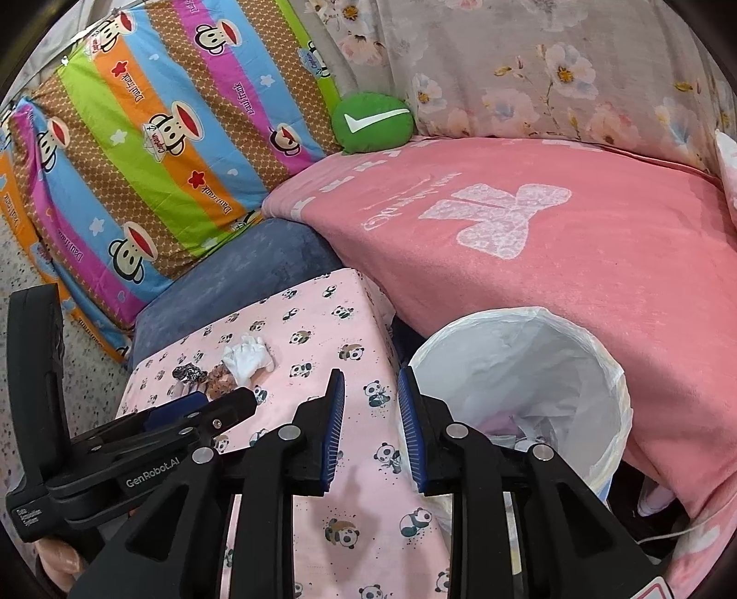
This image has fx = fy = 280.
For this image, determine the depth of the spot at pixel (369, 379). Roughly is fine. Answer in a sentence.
From the lens, the spot at pixel (369, 379) is about 33 cm away.

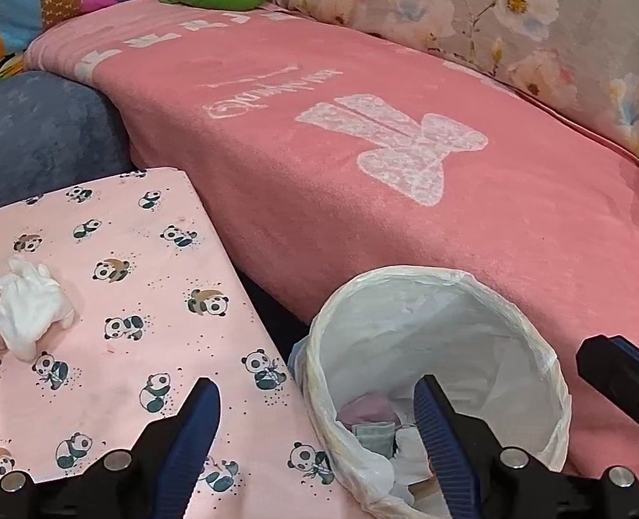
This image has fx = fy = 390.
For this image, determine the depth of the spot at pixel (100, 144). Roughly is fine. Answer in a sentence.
From the lens, the spot at pixel (100, 144) is about 64 cm away.

